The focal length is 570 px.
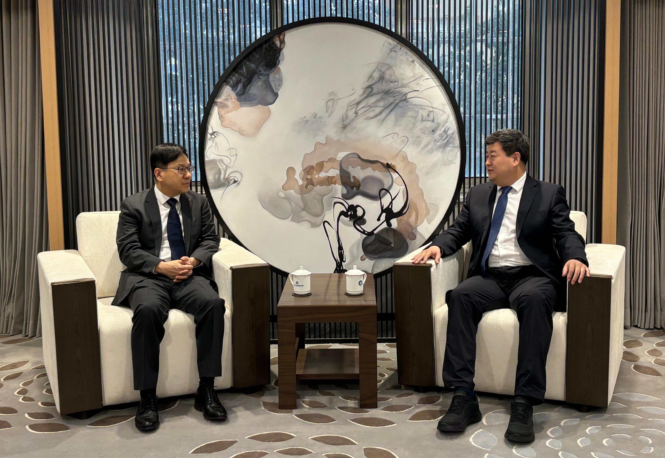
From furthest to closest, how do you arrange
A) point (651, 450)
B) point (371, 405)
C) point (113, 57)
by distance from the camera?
point (113, 57) → point (371, 405) → point (651, 450)

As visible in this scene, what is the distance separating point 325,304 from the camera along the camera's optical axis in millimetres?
2444

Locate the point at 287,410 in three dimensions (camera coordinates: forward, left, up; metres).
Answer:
(2.49, 0.19, -0.79)

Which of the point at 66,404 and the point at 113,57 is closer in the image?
the point at 66,404

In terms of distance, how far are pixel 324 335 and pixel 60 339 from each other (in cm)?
159

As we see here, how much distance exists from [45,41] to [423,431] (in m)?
2.85

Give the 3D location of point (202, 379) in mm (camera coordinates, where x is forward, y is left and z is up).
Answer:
(2507, 570, -657)

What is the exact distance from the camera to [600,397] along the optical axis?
2.38 m

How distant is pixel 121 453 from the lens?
2.10m

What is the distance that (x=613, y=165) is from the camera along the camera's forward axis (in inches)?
129

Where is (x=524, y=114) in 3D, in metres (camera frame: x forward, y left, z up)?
(3.34, -1.12, 0.67)

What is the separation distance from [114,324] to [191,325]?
32 centimetres

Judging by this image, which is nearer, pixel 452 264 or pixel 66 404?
pixel 66 404

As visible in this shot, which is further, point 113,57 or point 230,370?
point 113,57

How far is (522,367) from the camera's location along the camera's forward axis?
91.5 inches

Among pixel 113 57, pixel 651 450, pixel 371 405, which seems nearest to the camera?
pixel 651 450

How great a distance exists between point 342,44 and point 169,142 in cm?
115

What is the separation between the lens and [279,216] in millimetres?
3404

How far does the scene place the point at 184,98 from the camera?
11.0 ft

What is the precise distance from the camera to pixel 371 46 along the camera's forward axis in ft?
10.8

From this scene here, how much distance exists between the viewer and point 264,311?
2.66 metres

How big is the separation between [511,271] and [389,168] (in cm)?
104

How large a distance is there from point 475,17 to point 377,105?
0.75 metres
